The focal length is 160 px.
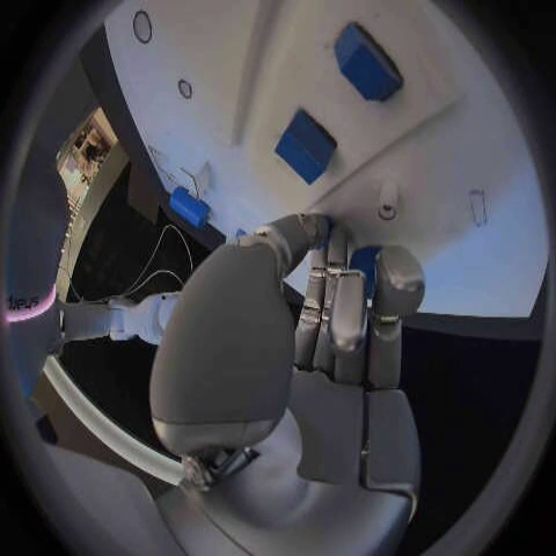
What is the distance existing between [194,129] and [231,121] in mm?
47

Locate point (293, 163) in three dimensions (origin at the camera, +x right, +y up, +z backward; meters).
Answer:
(0.006, 0.041, -0.063)

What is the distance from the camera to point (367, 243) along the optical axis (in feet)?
0.382

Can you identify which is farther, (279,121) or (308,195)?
(308,195)

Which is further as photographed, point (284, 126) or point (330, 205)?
point (330, 205)

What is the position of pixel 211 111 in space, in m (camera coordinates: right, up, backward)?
(-0.044, 0.087, -0.074)

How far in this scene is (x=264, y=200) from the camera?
0.466 feet

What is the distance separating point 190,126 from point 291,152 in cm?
10.1

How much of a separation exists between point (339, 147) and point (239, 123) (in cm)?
6.3

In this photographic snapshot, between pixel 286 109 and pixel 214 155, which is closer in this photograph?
pixel 286 109

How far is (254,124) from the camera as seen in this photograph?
0.255 feet

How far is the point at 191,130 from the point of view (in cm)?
9.6

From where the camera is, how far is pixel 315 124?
0.191 feet

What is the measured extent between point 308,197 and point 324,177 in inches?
1.00

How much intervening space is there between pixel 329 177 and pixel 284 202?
0.055 metres

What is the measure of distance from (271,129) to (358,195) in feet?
0.199

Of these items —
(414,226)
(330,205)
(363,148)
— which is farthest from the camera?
(330,205)

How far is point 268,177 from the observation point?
11.2cm

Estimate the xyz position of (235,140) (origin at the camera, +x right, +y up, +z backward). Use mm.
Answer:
(-31, 78, -92)

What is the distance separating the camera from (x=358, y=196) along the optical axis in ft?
0.283

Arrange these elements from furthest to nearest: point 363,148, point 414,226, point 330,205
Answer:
point 330,205
point 414,226
point 363,148

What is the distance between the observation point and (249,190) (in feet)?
0.457

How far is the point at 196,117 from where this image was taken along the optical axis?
8.3 cm
